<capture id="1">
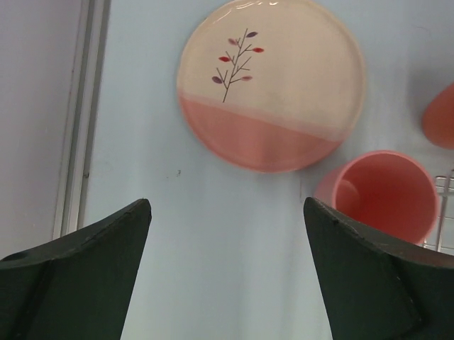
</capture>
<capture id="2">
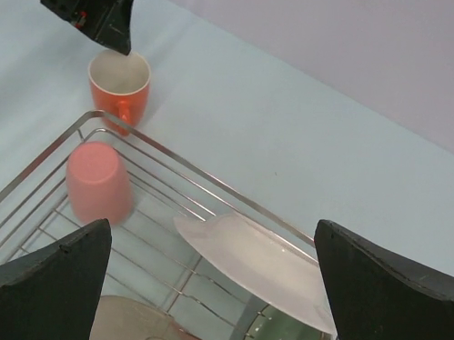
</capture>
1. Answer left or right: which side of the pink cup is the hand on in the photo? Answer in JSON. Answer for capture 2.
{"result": "right"}
